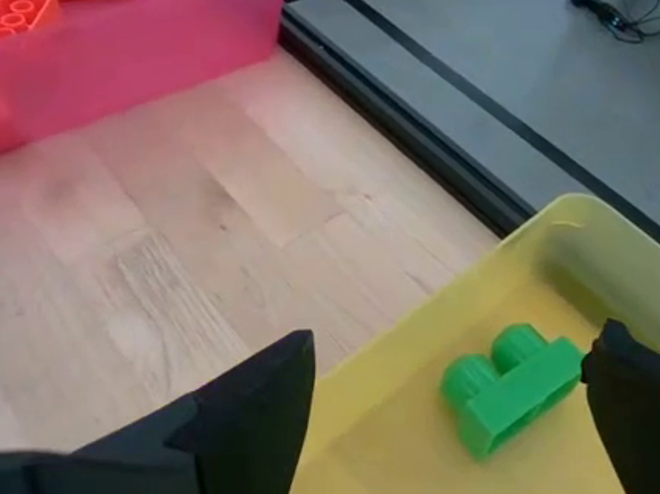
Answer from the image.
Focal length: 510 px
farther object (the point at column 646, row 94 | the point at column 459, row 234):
the point at column 646, row 94
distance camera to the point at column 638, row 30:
215 cm
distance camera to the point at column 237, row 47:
35 cm
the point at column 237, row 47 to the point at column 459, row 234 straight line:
19 cm
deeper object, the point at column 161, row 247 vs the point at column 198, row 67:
the point at column 198, row 67
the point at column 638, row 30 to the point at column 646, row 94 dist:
49 cm
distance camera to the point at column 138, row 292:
26 cm
